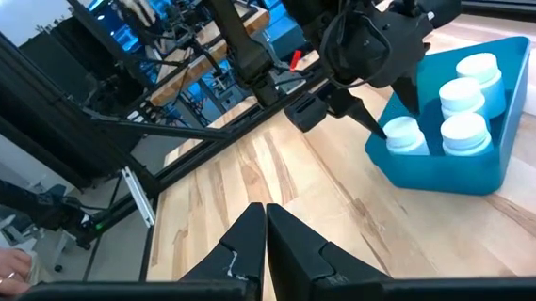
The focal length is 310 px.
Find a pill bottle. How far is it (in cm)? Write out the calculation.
Pixel: (479, 66)
Endpoints: (473, 55), (494, 117)
Apparent span = sqrt((494 - 473)**2 + (117 - 55)**2) = 65 px
Real span ~ 7.6 cm
Distance from the camera = focal length * real span / apparent span = 310 * 7.6 / 65 = 36.2 cm
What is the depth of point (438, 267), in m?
0.288
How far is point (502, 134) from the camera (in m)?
0.273
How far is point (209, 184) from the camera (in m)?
0.659
